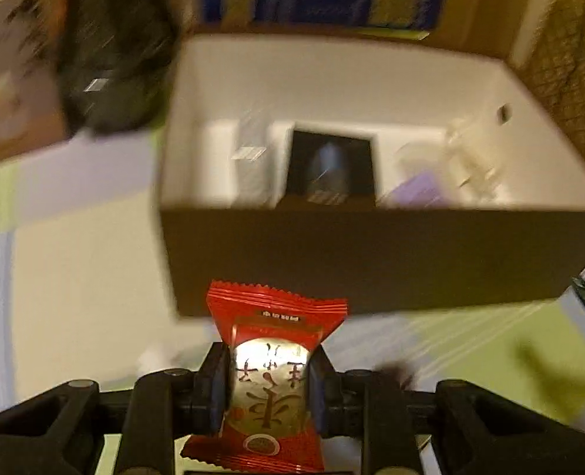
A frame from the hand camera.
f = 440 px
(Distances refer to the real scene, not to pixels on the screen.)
the spot at pixel (518, 158) to the spot at pixel (375, 449) straight line = 43 cm
the spot at pixel (220, 67) distance to camera = 41 cm
3D distance between the spot at pixel (220, 67) and the spot at pixel (187, 76) = 5 cm
depth to the spot at pixel (198, 137) = 44 cm
depth reading for the spot at pixel (187, 76) = 37 cm
the spot at pixel (518, 158) camera distance = 41 cm
deeper object, the spot at pixel (375, 449) vs the spot at pixel (238, 465) = the spot at pixel (238, 465)
estimated depth of the spot at pixel (553, 49) = 76 cm
